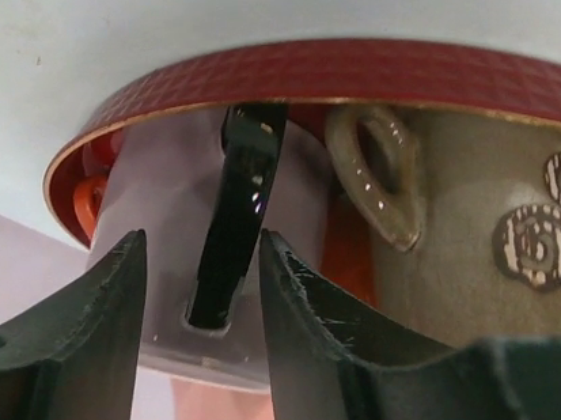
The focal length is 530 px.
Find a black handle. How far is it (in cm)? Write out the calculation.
Position in the image: (239, 196)
Edges: (212, 331), (258, 103)
Size in pixels = sqrt((258 - 212)**2 + (331 - 103)**2) = 233 px
Actual size ~ 6.2 cm
Distance from the camera = focal length * actual size / size in pixels = 530 * 6.2 / 233 = 14.1 cm
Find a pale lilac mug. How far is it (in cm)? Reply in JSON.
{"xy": [158, 182], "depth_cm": 16.4}
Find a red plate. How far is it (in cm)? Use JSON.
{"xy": [341, 74], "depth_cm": 13.7}
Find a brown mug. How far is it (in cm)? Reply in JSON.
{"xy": [477, 237], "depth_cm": 13.3}
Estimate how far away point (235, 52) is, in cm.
15.9
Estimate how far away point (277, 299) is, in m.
0.10
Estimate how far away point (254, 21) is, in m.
0.15
